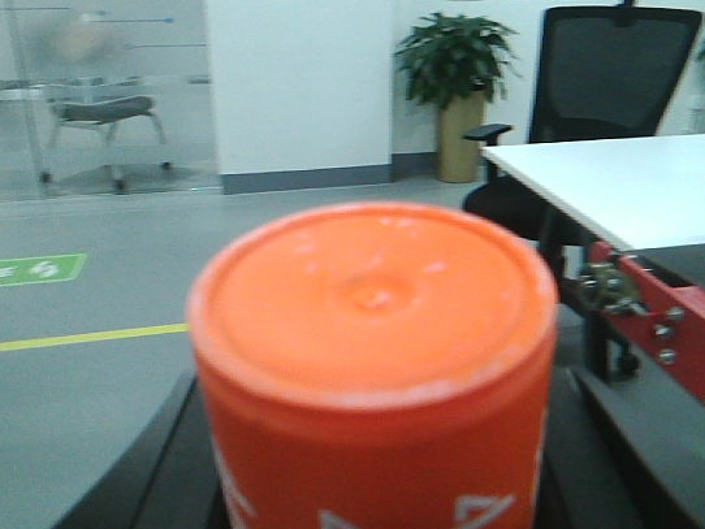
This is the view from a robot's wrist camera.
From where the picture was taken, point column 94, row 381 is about 210.2 cm away.
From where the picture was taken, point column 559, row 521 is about 8.2 cm away.
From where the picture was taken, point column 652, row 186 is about 126.0 cm away.
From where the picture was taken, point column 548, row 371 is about 7.9 cm away.
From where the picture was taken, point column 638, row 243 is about 98.2 cm away.
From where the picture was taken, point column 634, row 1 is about 240.1 cm away.
